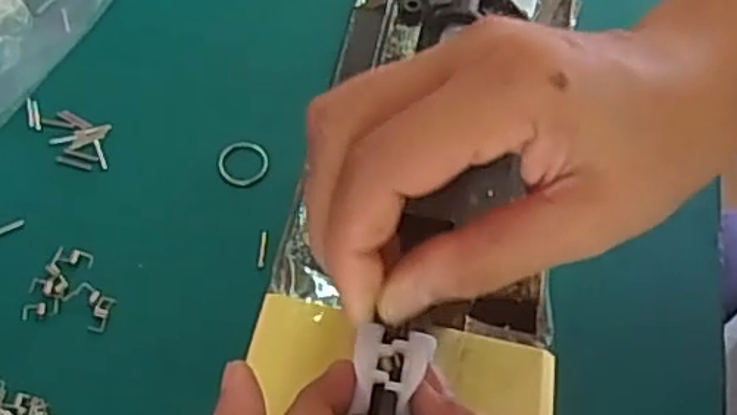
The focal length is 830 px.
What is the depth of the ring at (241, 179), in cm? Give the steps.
Edges: (216, 164), (269, 164)
Actual size ≈ 2.3 cm
Size in pixels = 269 - 216 = 53 px
Depth = focal length · actual size / size in pixels = 830 · 2.3 / 53 = 36.0 cm
